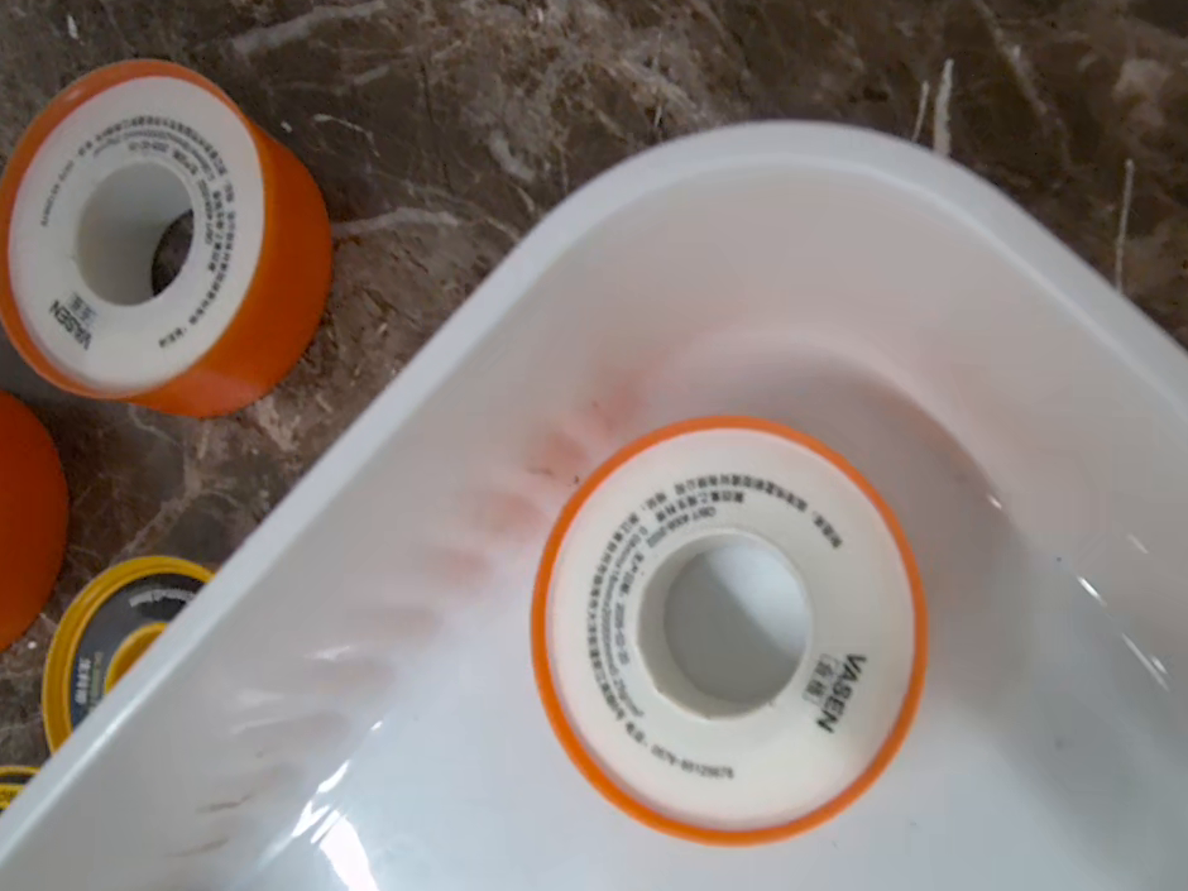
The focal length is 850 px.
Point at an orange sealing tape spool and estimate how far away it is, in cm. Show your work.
Location: (207, 319)
Opposite edges: (129, 400), (198, 75)
Span in pixels = sqrt((198 - 129)^2 + (400 - 75)^2) = 332 px
True span ≈ 6.9 cm
Distance from the camera = focal length * true span / span in pixels = 850 * 6.9 / 332 = 17.7 cm
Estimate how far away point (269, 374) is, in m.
0.200
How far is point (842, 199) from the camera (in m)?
0.123
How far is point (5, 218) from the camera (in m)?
0.196
